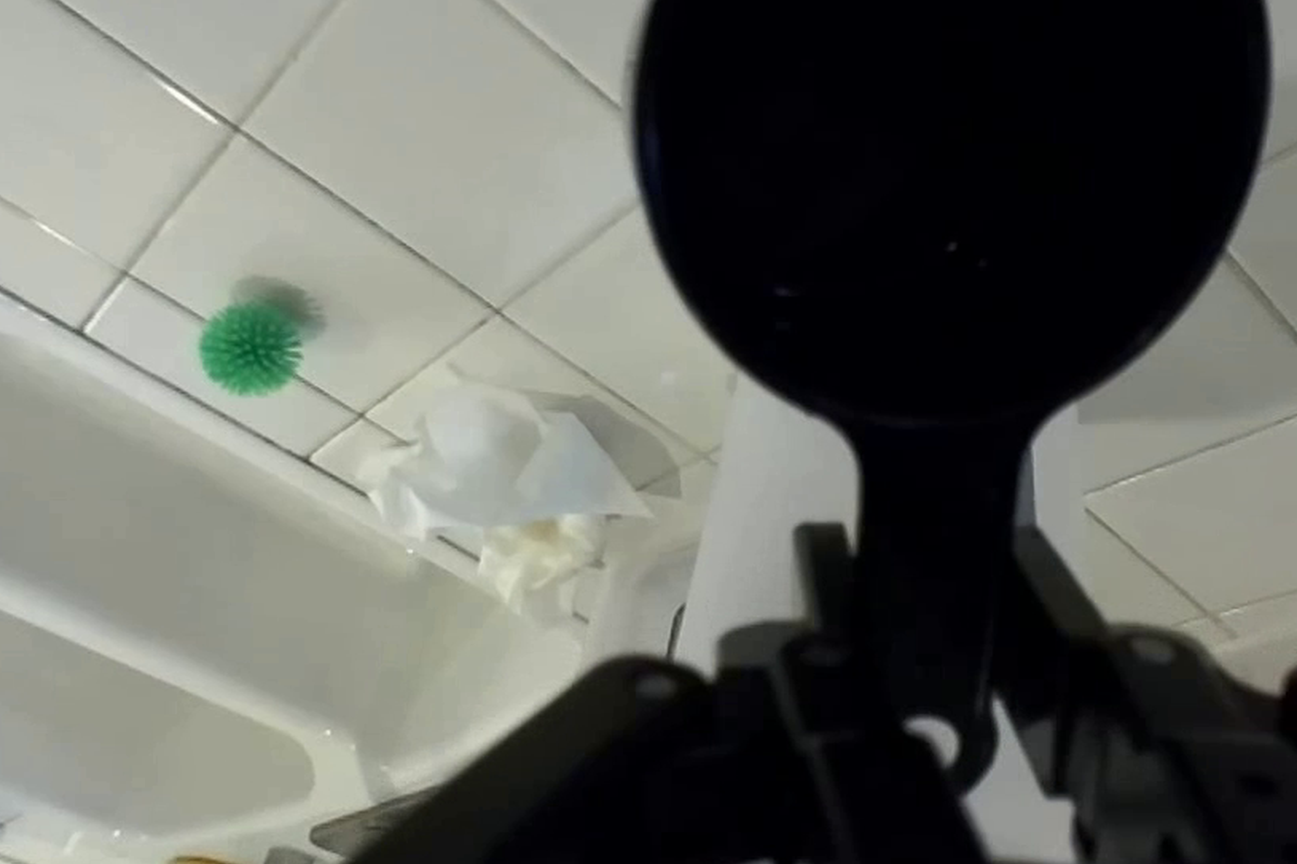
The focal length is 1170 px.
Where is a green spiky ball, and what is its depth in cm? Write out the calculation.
Pixel: (252, 348)
Edge pixels: (250, 302), (250, 394)
Size in the image = 394 - 302 = 92 px
Real size ≈ 3.6 cm
Distance from the camera = focal length × real size / size in the image = 1170 × 3.6 / 92 = 45.8 cm
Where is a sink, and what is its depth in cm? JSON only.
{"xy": [61, 464], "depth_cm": 74.8}
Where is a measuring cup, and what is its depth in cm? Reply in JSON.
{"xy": [950, 160], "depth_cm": 14.9}
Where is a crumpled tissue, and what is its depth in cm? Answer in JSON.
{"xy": [497, 453], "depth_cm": 48.6}
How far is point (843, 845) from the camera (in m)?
0.090
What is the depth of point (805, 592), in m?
0.150
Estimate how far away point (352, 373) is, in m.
0.501
